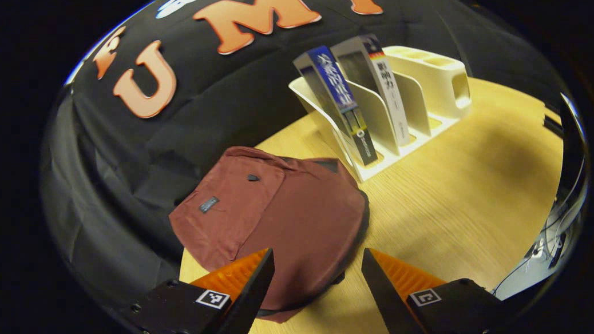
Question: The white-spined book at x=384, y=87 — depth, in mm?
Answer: 236

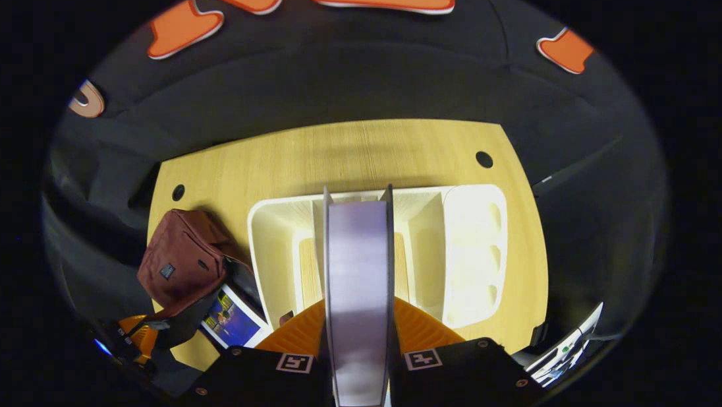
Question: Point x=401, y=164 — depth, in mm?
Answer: 475

